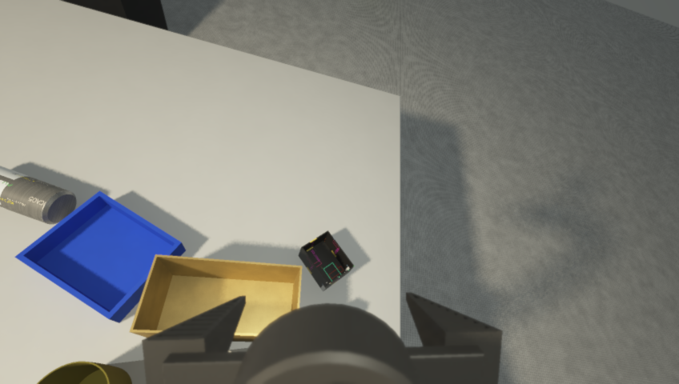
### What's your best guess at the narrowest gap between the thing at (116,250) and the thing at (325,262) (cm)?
17.8 cm.

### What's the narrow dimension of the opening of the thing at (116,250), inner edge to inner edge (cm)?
11.1 cm.

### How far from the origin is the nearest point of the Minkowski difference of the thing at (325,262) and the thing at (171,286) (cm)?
2.9 cm.

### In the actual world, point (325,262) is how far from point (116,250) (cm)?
32.0 cm.

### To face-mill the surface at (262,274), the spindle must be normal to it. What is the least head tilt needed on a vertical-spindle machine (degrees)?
90 degrees.

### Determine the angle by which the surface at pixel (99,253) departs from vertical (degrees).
90 degrees.

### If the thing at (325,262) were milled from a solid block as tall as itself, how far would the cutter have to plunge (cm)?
4.0 cm.

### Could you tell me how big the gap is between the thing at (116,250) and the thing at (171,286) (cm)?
0.8 cm.

